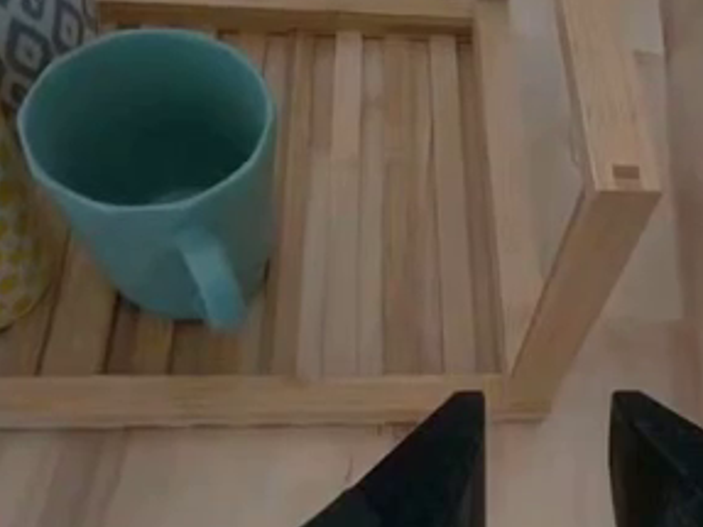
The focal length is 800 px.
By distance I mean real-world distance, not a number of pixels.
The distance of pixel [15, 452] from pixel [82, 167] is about 0.119 m.
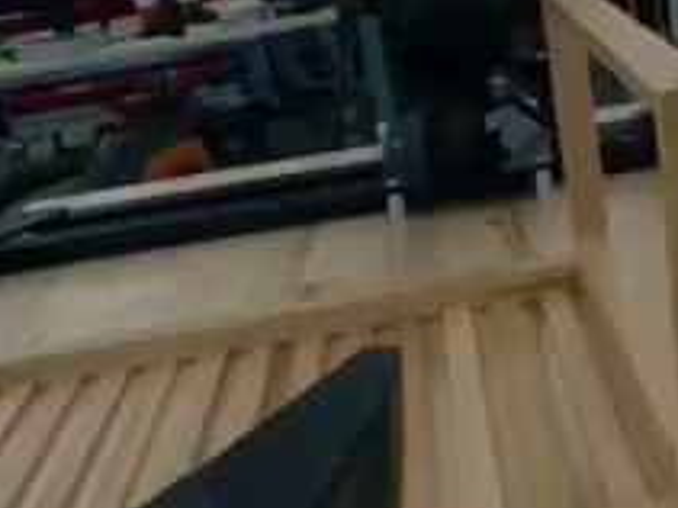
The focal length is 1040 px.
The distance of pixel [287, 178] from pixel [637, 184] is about 0.287 m.
